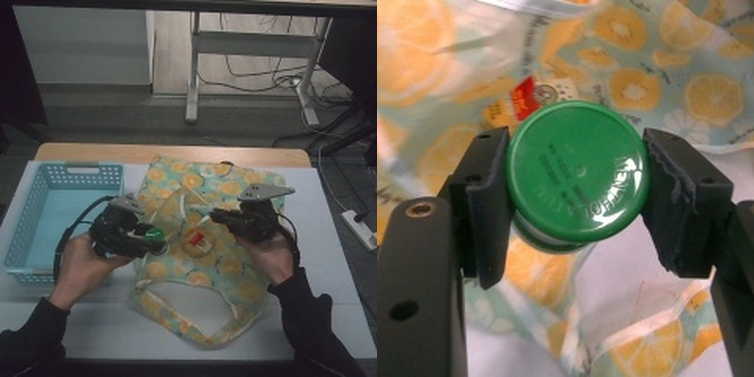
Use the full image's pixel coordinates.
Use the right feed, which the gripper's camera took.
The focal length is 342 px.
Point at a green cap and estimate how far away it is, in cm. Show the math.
Position in the image: (577, 167)
Opposite edges: (547, 105), (607, 238)
Span in pixels = √((607 - 547)² + (238 - 105)²) = 146 px
True span ≈ 3.7 cm
Distance from the camera = focal length × true span / span in pixels = 342 × 3.7 / 146 = 8.7 cm
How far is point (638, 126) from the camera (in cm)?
26.3
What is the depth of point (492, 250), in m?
0.08
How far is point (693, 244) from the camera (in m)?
0.08
